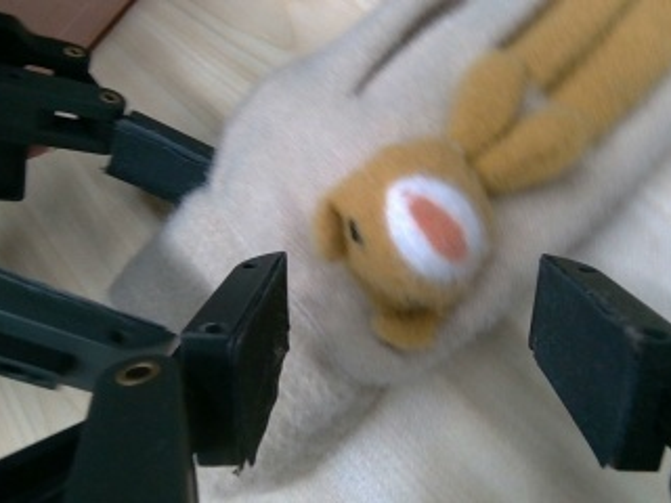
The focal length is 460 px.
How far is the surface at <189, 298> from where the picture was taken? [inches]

4.7 in

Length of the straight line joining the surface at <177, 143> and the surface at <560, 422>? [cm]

14.1 cm

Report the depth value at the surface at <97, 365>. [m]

0.110 m

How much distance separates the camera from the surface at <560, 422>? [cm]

12.0 cm

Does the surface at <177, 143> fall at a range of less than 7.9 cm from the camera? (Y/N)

N

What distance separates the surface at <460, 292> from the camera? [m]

0.104 m

